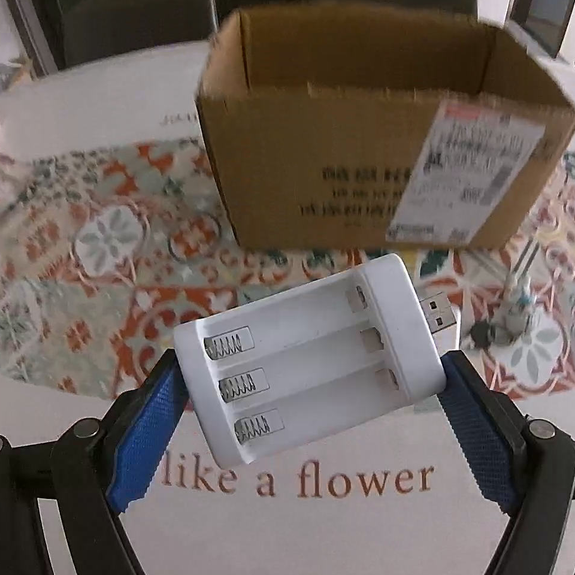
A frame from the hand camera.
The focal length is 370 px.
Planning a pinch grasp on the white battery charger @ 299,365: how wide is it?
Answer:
5 cm
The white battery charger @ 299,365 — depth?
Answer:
11 cm
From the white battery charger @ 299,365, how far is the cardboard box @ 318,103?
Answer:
14 cm
